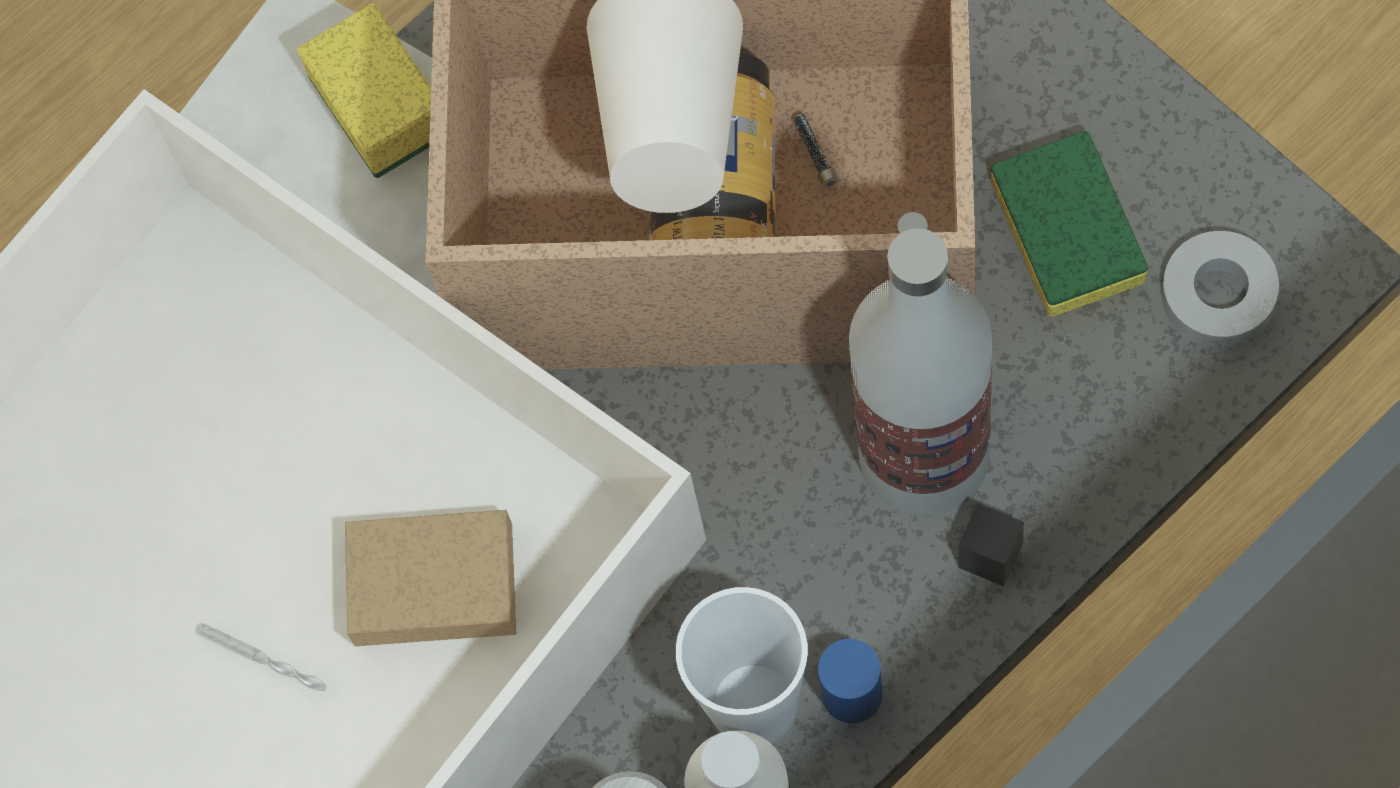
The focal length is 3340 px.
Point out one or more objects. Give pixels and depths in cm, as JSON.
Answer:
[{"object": "bolt", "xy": [816, 153], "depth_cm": 200.5}, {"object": "block", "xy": [990, 544], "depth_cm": 188.1}]

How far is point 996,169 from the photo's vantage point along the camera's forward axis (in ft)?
6.494

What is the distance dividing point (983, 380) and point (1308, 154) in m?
1.257

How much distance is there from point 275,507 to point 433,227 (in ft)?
0.748

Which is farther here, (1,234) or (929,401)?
(1,234)

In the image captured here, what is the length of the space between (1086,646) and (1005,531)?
0.956 metres

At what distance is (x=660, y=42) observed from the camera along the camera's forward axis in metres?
1.866

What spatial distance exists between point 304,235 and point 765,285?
0.279 metres

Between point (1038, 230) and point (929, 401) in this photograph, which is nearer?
point (929, 401)

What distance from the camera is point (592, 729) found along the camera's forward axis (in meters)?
1.905

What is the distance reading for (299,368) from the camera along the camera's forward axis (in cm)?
199.2

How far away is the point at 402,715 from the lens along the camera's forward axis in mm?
1913

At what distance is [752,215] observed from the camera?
193.5cm

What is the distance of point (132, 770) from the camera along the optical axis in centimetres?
191.3

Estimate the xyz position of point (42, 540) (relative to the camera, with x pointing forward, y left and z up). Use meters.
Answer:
(1.966, 0.387, -0.086)

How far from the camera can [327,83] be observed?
201.4cm

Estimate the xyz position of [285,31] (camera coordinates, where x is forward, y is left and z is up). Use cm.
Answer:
(207.4, 25.8, 22.5)

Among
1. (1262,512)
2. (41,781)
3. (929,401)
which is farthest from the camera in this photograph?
(1262,512)
